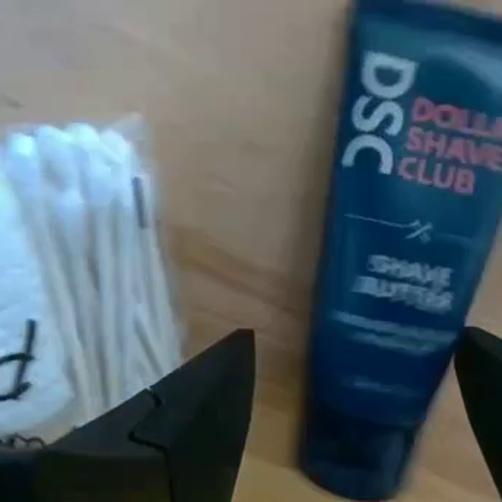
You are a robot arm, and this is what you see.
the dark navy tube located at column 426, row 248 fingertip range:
31 mm
